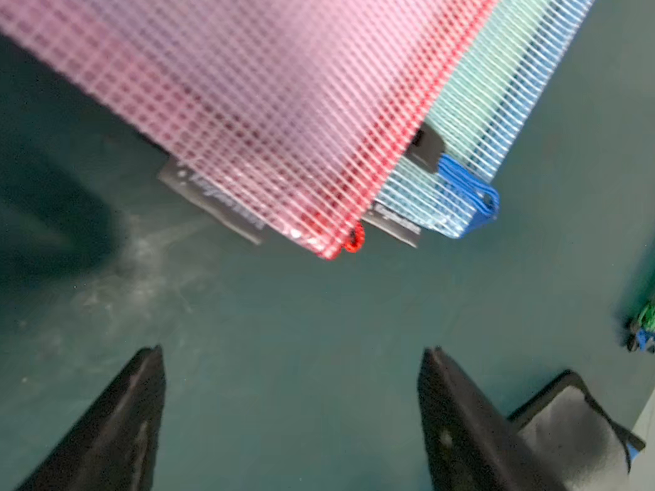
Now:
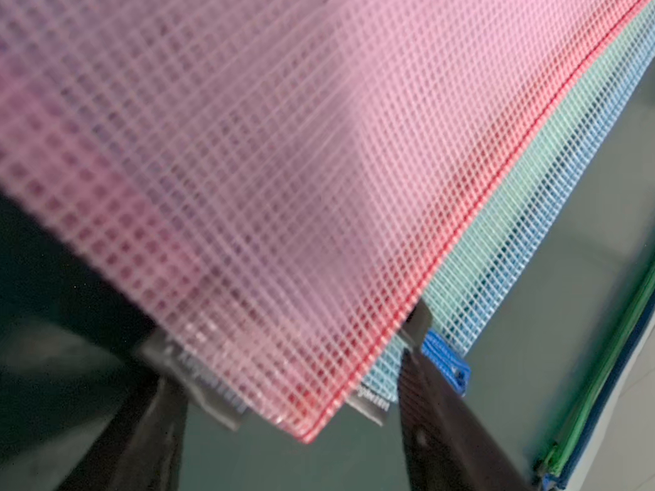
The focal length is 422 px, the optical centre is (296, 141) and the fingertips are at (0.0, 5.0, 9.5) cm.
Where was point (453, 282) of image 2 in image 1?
[464, 113]
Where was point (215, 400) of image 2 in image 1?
[233, 217]
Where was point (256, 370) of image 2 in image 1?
[265, 193]
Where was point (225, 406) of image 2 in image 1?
[244, 223]
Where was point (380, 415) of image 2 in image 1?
[411, 237]
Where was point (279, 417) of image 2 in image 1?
[295, 233]
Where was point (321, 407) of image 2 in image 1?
[334, 226]
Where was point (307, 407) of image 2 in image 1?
[320, 226]
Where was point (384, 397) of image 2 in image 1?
[411, 220]
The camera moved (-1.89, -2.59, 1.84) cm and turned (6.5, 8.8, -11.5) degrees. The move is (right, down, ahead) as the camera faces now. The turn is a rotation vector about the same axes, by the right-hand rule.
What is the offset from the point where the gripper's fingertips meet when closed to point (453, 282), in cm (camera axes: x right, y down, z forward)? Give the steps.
In image 1: (464, 113)
Lens distortion: small, but non-square pixels can throw off triangulation
Depth by eye ≈ 14.6 cm
Right of the camera ≈ 5.4 cm
Down from the camera ≈ 4.6 cm
Offset = (right, down, depth) - fingertips = (5.4, 4.6, 14.6) - (0.0, 5.0, 9.5) = (5.4, -0.4, 5.1) cm
Between the fingers? no
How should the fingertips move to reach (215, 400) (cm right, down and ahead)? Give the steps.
In image 1: (233, 217)
Lens distortion: small
Without the rotation = (233, 217) rotated by (-6.5, -8.8, 11.5) degrees = (142, 249)
Shift in y = 249 - 400 = -151 px
Pixels from centre = 249 - 141 = 108 px
Depth = (focal length × move down - pixels from centre × move ahead) / shift = (422 × (-2.59) - 108 × 1.84) / (-151) = (-1092.98 - 198.72) / (-151) = -1291.7 / (-151) = 8.6 cm
Right of the camera ≈ -1.7 cm
Down from the camera ≈ 4.9 cm
Offset = (right, down, depth) - fingertips = (-1.7, 4.9, 8.6) - (0.0, 5.0, 9.5) = (-1.7, -0.1, -0.9) cm
Between the fingers? yes
